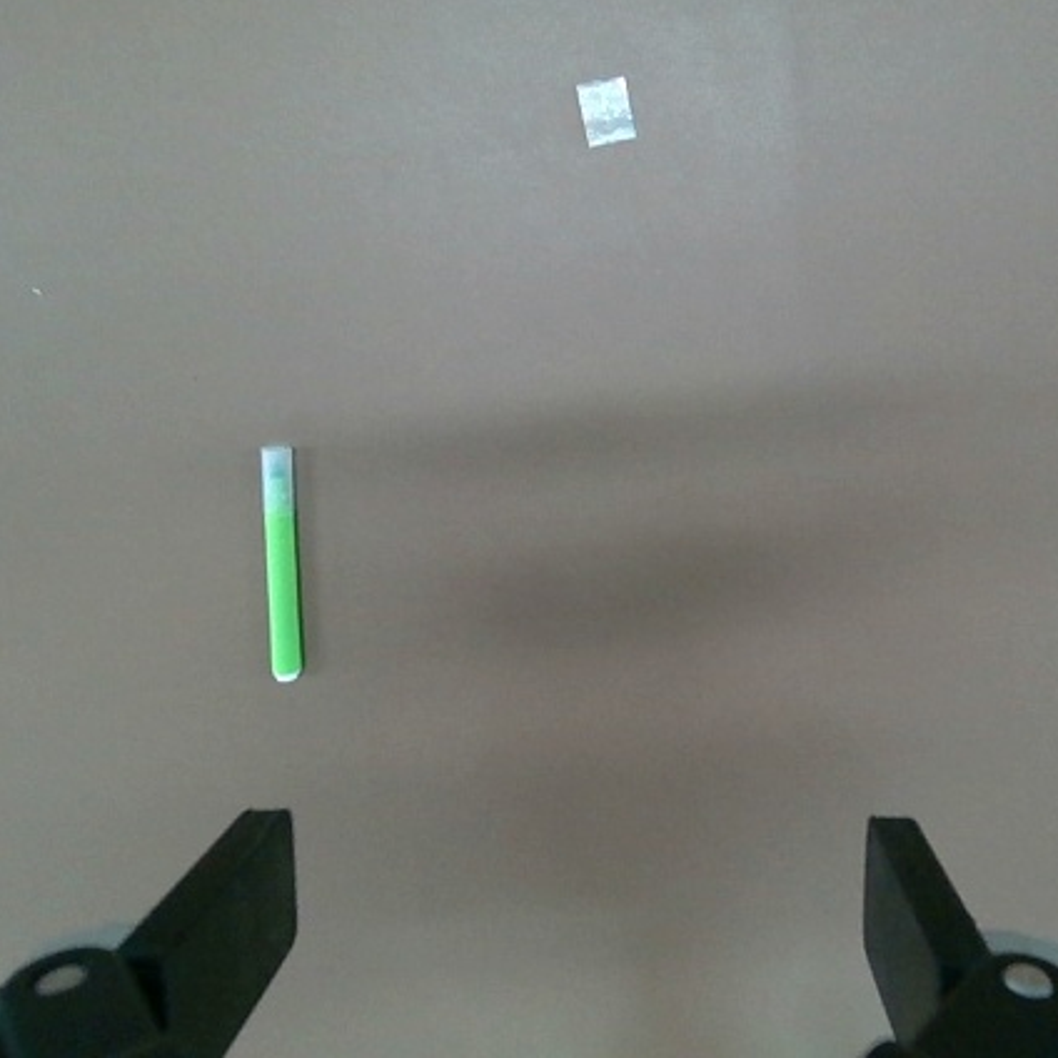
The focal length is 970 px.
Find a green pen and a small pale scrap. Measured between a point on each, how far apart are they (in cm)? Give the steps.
Green pen: at (273, 457), depth ≈ 50.7 cm
Small pale scrap: at (605, 103), depth ≈ 46.5 cm
Difference in the image plane ≈ 24.5 cm
Depth difference = 50.7 - 46.5 = 4.2 cm
Distance = √(difference in the image plane² + depth difference²) = √(24.5² + 4.2²) = 24.9 cm
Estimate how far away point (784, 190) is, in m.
0.477
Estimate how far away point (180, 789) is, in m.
0.555
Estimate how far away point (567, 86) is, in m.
0.463
